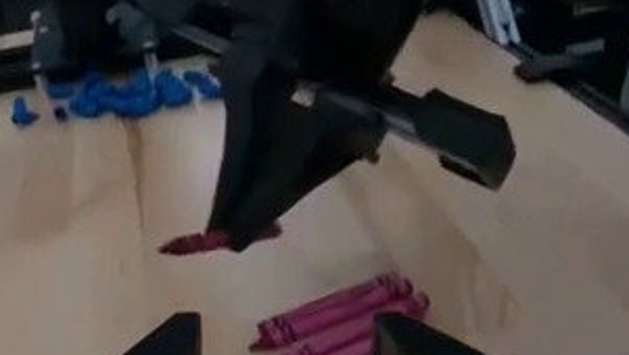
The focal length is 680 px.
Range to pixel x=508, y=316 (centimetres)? Roughly 34.4 cm.
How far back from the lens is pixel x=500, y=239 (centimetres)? Roughly 39.8 cm.
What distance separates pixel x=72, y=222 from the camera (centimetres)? Roughly 43.9 cm.
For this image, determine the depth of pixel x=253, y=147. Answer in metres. Roughly 0.300 m.
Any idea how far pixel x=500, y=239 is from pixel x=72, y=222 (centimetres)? Roughly 27.1 cm.
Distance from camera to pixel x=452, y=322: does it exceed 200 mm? Yep.
